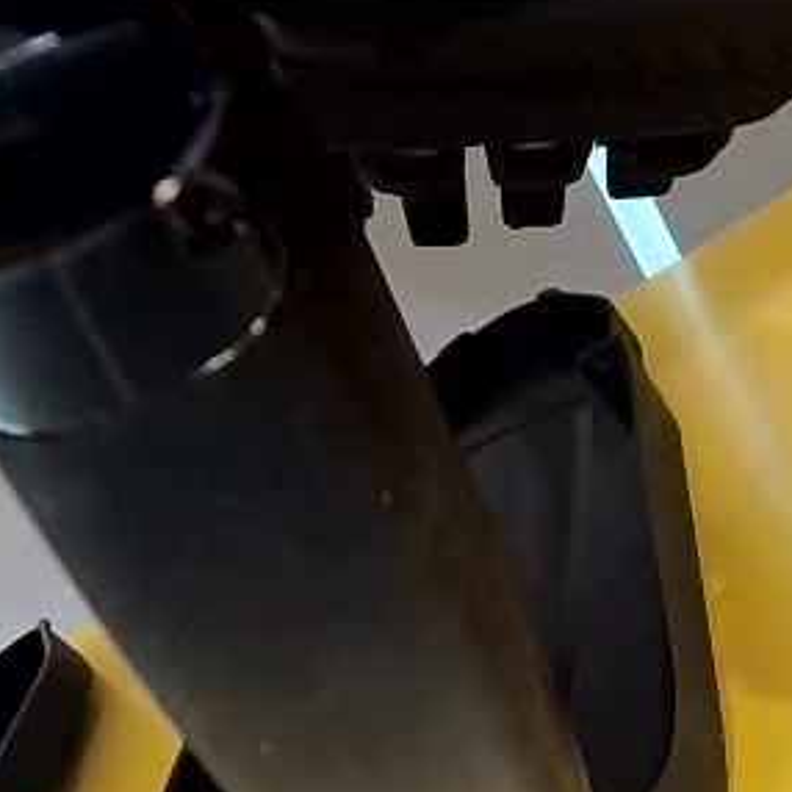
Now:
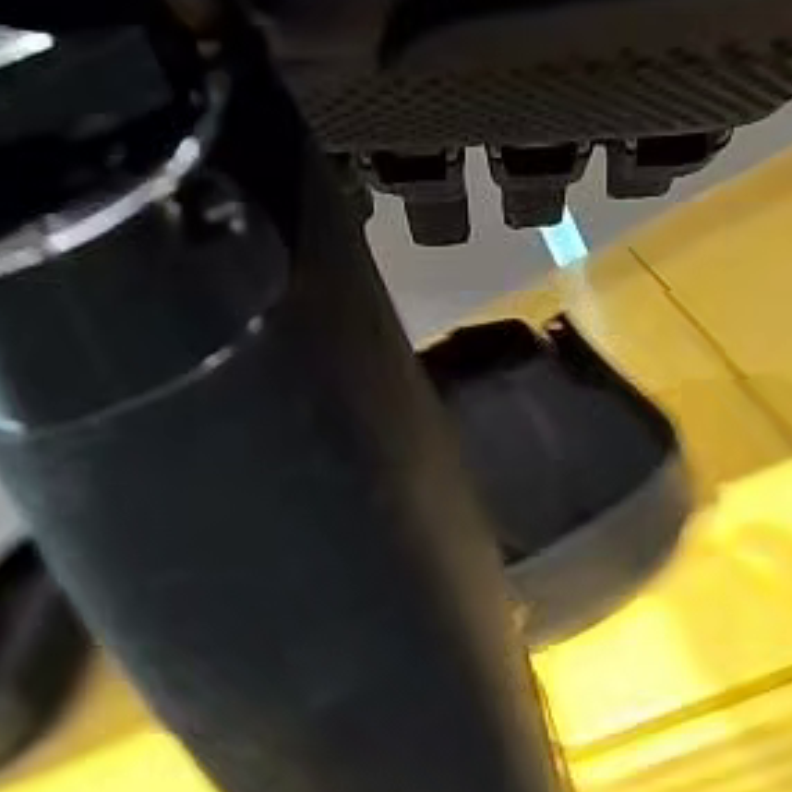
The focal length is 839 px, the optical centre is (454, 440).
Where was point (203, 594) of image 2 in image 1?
on the gripper
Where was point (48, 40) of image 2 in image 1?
on the gripper
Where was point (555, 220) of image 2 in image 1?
on the gripper
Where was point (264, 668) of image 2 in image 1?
on the gripper
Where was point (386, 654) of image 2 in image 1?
on the gripper
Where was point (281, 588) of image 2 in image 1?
on the gripper
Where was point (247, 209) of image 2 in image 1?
on the gripper
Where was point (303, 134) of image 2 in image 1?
on the gripper
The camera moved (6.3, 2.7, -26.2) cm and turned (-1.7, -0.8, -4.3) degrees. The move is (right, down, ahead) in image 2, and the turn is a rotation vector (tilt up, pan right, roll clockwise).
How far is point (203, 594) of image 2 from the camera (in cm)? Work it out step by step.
In image 1: it moves with the camera, so can't triangulate
Depth by eye ≈ 7.4 cm
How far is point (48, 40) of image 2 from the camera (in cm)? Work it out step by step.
In image 1: it moves with the camera, so can't triangulate
Depth by eye ≈ 6.0 cm
